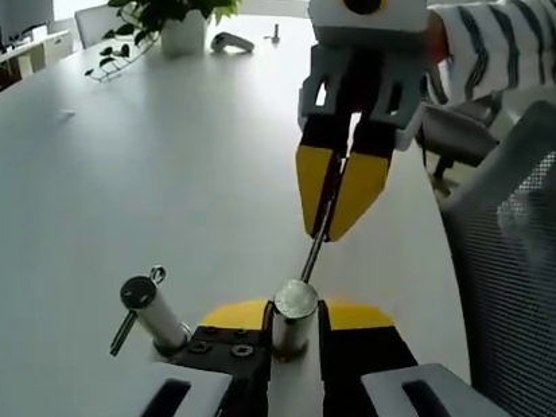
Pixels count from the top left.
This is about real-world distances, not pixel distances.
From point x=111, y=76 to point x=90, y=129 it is 30 centimetres.
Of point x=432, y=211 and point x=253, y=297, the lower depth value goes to point x=253, y=297.
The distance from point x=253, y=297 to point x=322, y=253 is 7 centimetres.
